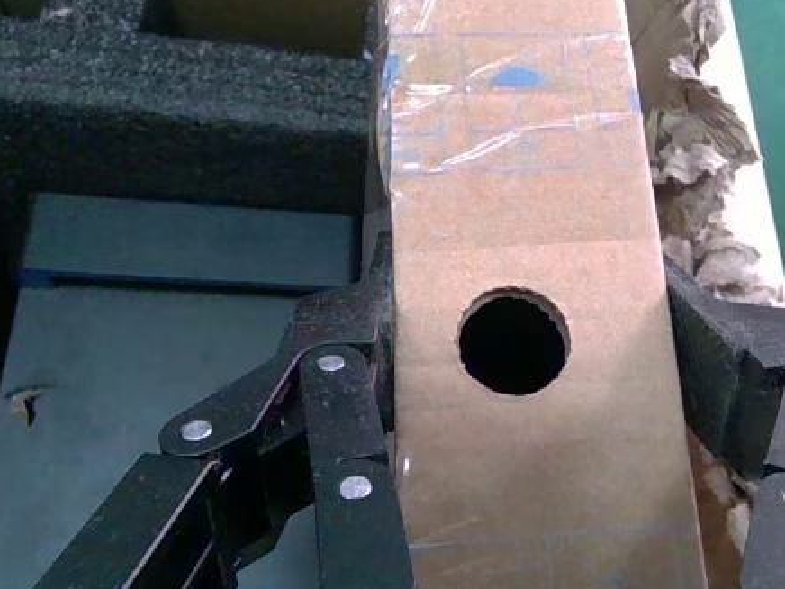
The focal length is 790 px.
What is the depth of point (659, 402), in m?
0.138
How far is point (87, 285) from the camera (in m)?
0.385
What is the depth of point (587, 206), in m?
0.148
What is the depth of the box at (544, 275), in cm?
14.6
